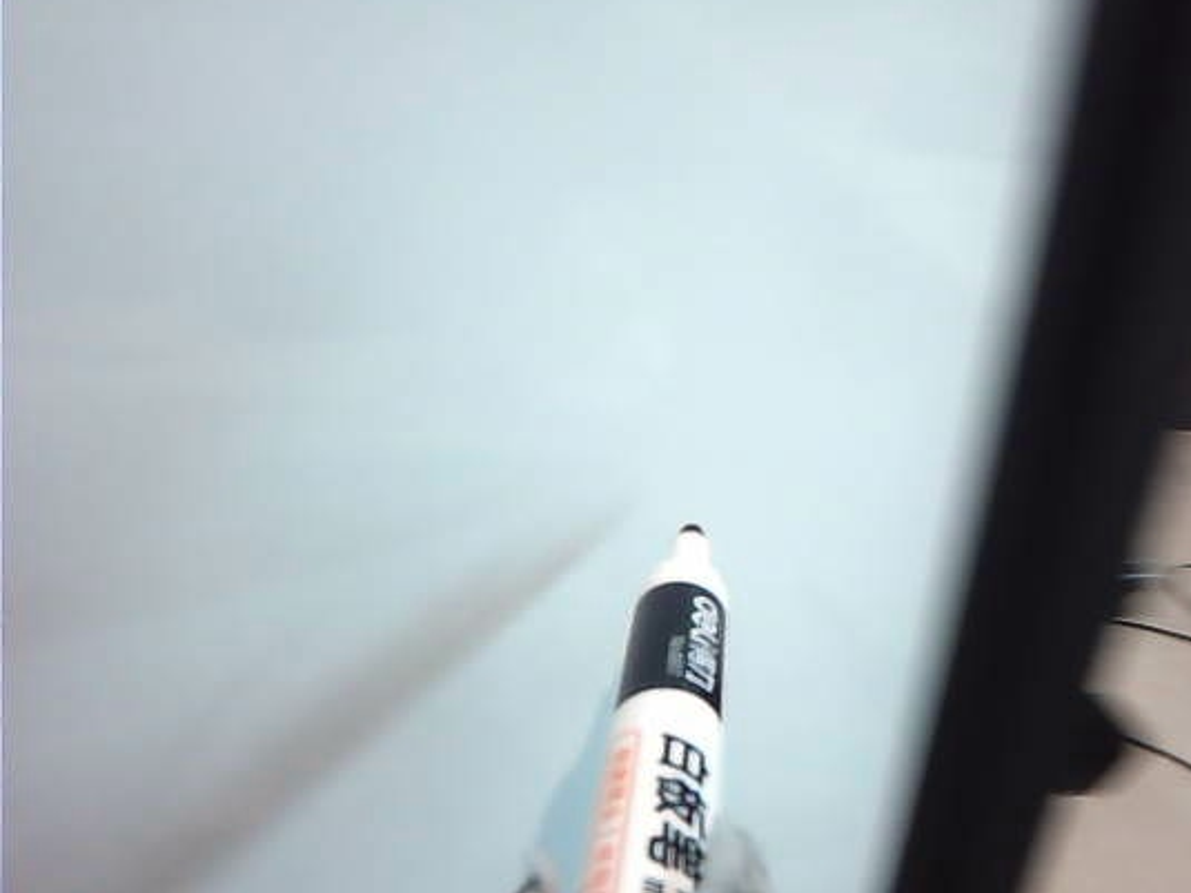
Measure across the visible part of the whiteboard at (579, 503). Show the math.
Physical size ≈ 19.0 cm
Edge pixels: (14, 503), (967, 503)
Size in the image = 967 - 14 = 953 px
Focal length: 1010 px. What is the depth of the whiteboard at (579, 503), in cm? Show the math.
Depth = focal length × physical size / size in the image = 1010 × 19.0 / 953 = 20.1 cm
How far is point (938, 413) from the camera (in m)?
0.210
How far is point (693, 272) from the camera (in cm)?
18.9
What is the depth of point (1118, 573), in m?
0.218
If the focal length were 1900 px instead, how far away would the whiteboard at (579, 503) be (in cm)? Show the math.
Depth = focal length × physical size / size in the image = 1900 × 19.0 / 953 = 37.9 cm
